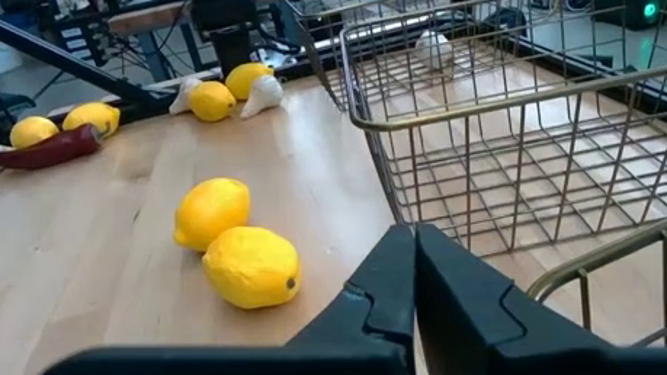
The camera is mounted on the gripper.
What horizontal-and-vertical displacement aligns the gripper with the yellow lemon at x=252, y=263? 7.9 centimeters left, 10.0 centimeters down
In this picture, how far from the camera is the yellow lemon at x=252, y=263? about 28.7 centimeters
